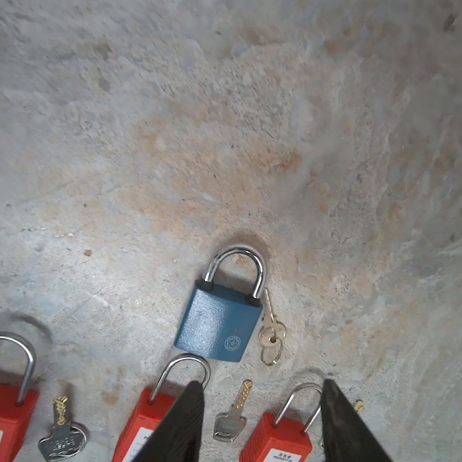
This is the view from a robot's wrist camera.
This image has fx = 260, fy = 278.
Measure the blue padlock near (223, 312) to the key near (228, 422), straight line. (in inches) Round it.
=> ~4 inches.
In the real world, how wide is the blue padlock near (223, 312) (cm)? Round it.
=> ~4 centimeters.
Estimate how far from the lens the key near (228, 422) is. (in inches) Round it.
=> ~8 inches.
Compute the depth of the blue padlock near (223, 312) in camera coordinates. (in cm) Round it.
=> ~15 centimeters.
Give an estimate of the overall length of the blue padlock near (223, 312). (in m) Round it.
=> ~0.07 meters.
